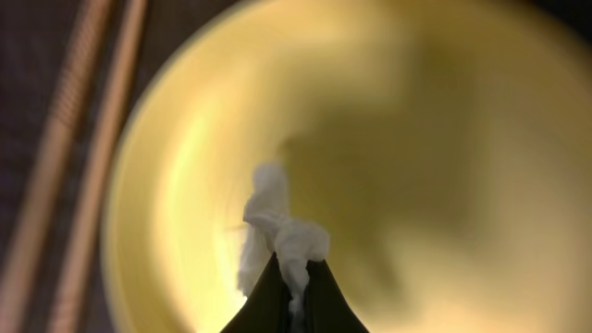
(1) Am I to the right of the yellow plate @ (413, 101), meaning I should slide left? Answer in JSON.
Solution: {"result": false}
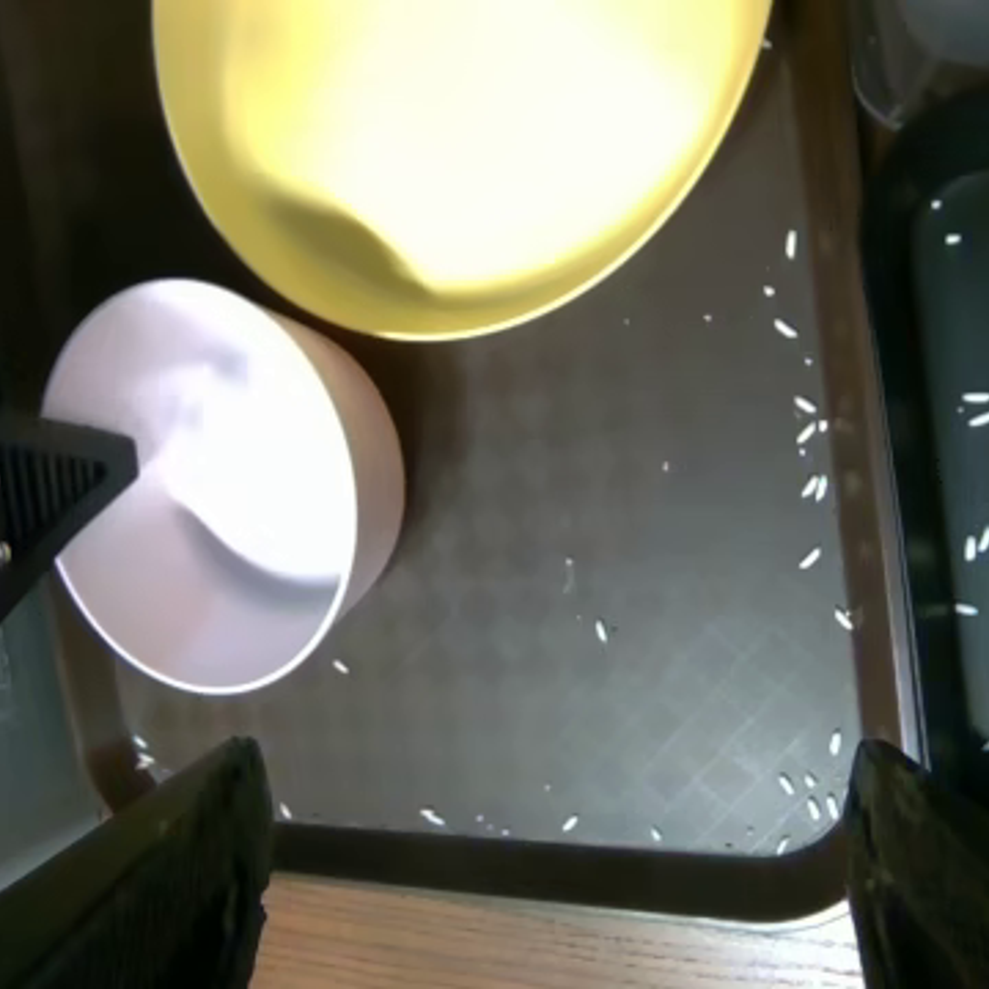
(2) Am I to the right of the yellow plate @ (440, 149), meaning I should slide left? Answer in JSON.
Solution: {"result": true}
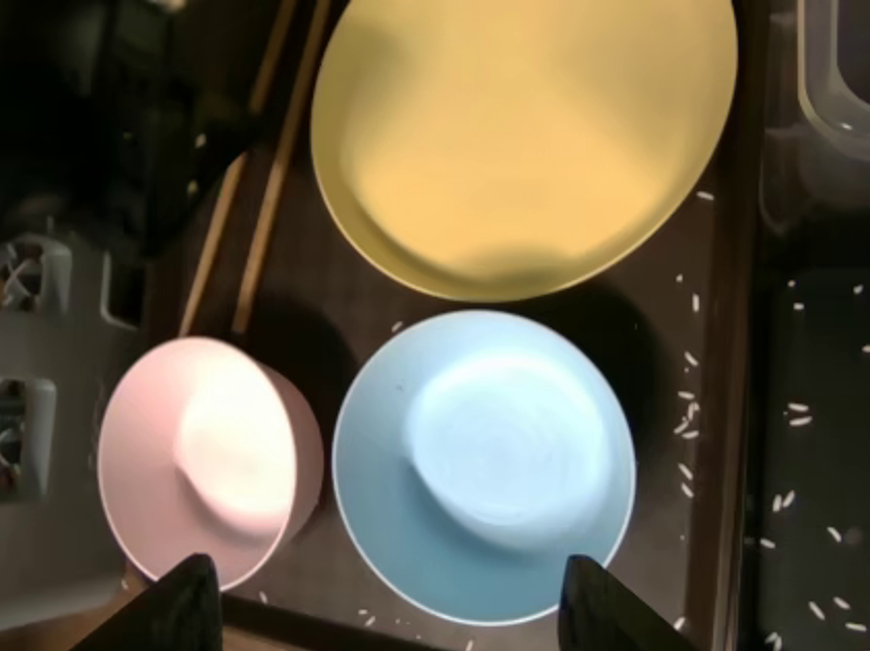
(3) Am I to the right of the yellow plate @ (518, 120), meaning I should slide left? Answer in JSON.
Solution: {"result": false}
